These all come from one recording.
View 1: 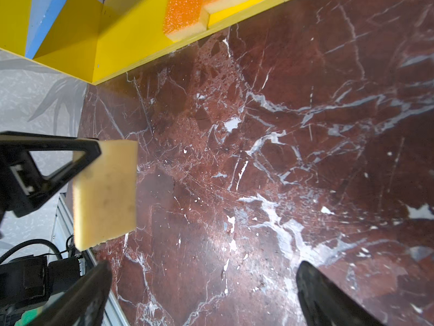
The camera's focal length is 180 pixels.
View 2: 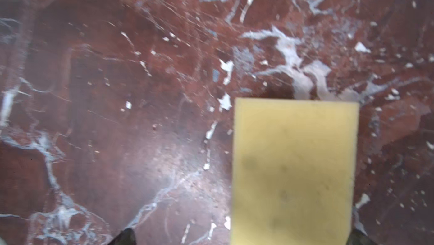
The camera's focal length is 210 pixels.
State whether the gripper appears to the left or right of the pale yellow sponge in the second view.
Left
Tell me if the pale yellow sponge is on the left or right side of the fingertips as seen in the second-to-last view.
Left
